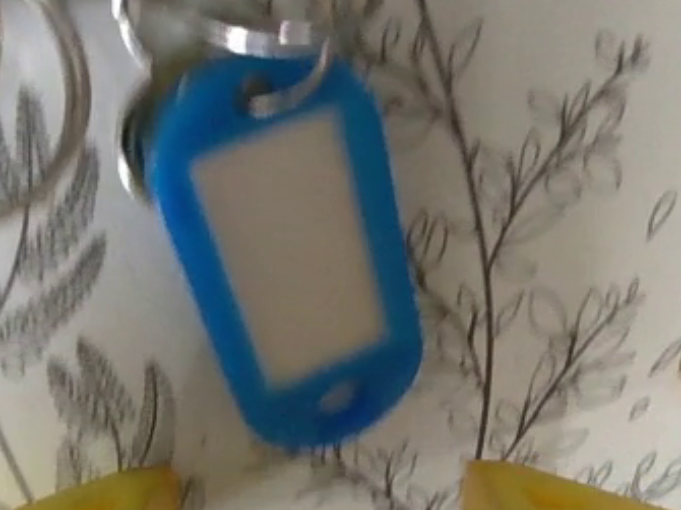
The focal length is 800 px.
How far into the scene is the blue-tagged key seen at (285,250), counting from the camera (inches)?
3.1 in

Please give distance of the point at (537,27) from the blue-tagged key seen at (285,250). Give it in inches.
1.3 in

What's the camera's distance to the point at (320,305) (inches)?
3.3 in

how about the point at (383,206), is it farther than 2 in from the camera
Answer yes or no.
yes

